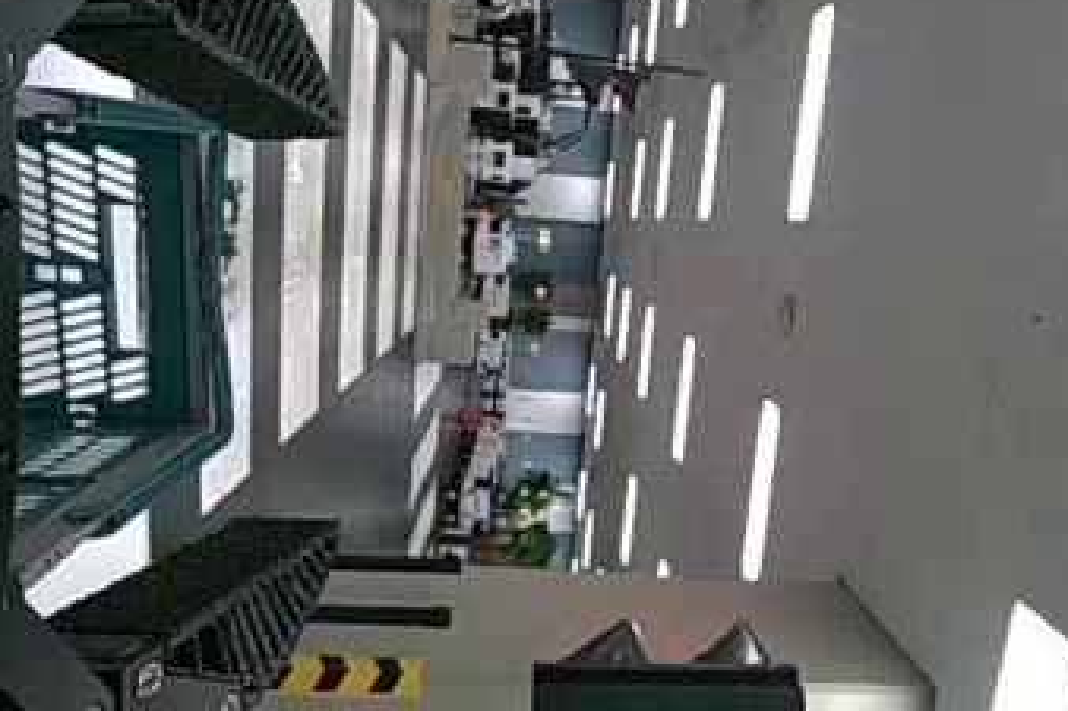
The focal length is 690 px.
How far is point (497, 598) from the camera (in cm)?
294.1
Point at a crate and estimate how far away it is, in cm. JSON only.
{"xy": [93, 466], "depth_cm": 37.1}
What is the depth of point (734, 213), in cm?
564.6
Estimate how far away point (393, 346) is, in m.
5.546
